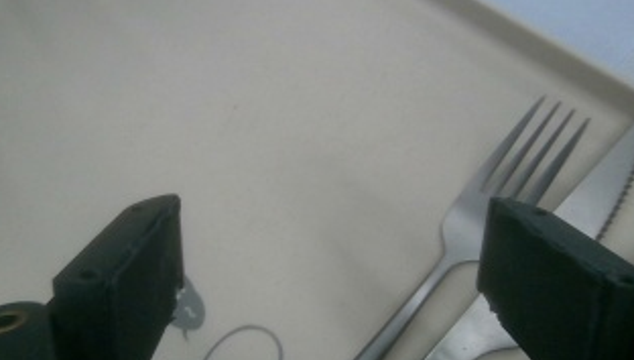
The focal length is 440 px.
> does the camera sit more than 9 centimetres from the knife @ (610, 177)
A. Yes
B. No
A
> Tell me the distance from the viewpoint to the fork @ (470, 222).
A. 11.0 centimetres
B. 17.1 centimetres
B
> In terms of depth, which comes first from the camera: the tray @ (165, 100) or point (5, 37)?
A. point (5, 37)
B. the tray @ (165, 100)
B
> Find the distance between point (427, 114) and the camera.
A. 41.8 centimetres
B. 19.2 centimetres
B
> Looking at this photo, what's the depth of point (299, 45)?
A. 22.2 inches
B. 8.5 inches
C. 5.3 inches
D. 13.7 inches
B
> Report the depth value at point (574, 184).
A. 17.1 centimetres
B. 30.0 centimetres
A
